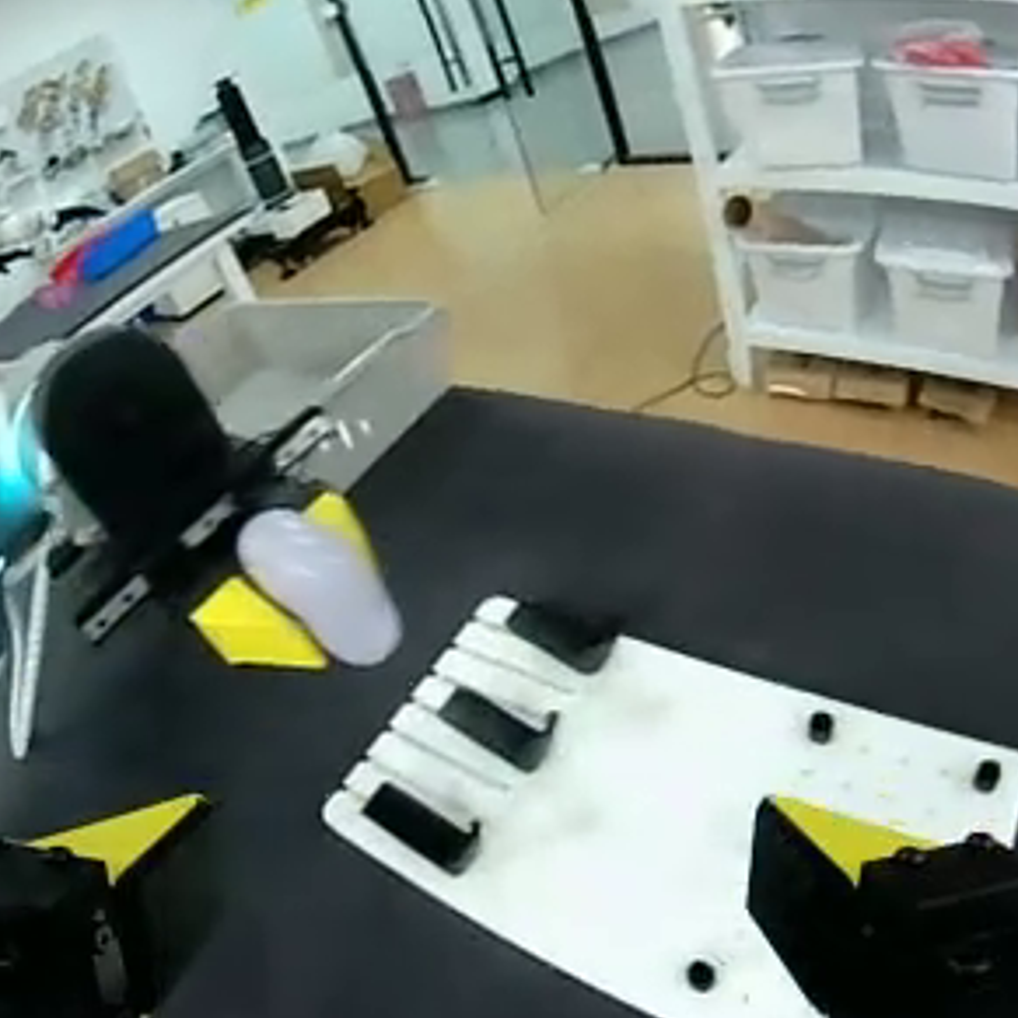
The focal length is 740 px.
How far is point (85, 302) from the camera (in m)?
1.55
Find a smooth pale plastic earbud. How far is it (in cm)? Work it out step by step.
Position in the image: (299, 557)
Edge pixels: (257, 519), (395, 649)
Size in pixels = √((395 − 257)² + (649 − 519)²) = 190 px
Real size ≈ 5.7 cm
Depth = focal length × real size / size in pixels = 740 × 5.7 / 190 = 22.2 cm
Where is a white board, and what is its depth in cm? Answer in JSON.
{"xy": [610, 862], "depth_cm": 28.9}
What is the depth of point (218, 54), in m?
3.82
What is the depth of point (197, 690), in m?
0.44
